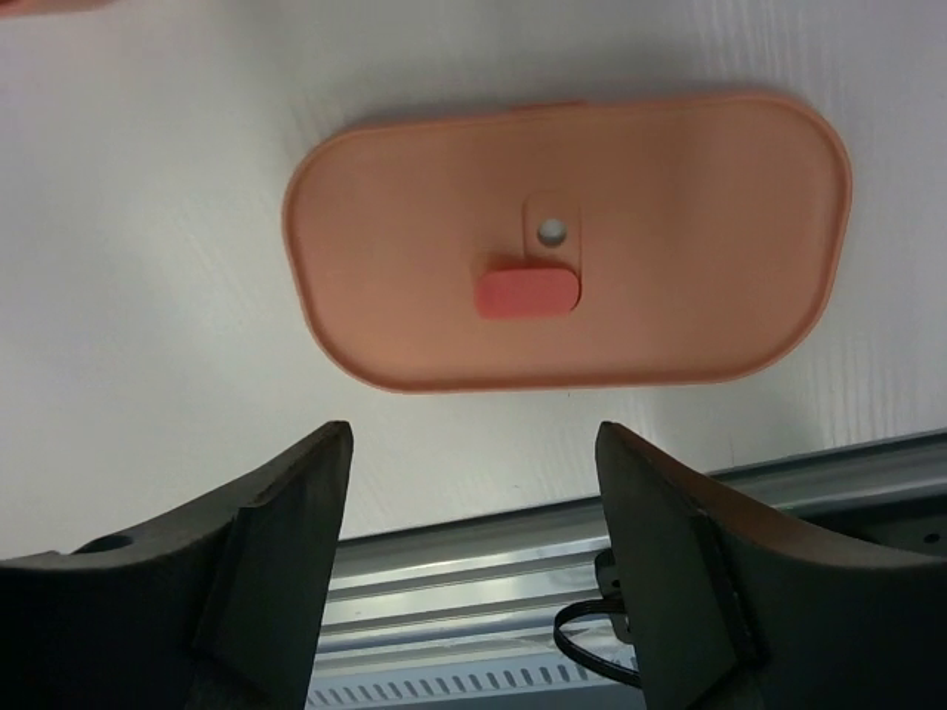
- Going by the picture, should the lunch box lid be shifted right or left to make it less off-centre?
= left
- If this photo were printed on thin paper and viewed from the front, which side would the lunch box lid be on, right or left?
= right
